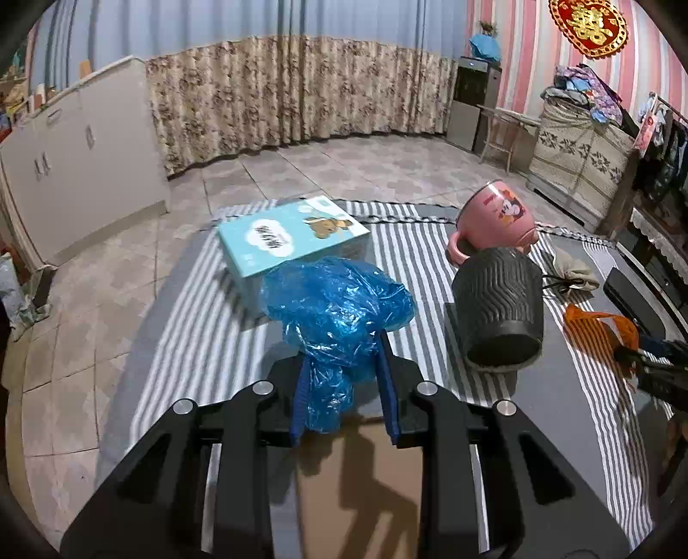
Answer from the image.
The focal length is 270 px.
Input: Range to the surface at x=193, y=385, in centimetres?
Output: ~14.4 centimetres.
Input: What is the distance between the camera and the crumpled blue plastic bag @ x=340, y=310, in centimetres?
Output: ~10.4 centimetres.
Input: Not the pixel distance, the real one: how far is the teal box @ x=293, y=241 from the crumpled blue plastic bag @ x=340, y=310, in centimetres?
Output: ~10.1 centimetres.
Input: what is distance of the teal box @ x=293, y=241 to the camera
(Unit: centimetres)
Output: ~19.1 centimetres.
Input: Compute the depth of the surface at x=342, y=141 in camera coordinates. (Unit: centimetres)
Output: ~211.7 centimetres.
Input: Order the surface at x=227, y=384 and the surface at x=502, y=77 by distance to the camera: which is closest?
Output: The surface at x=227, y=384.
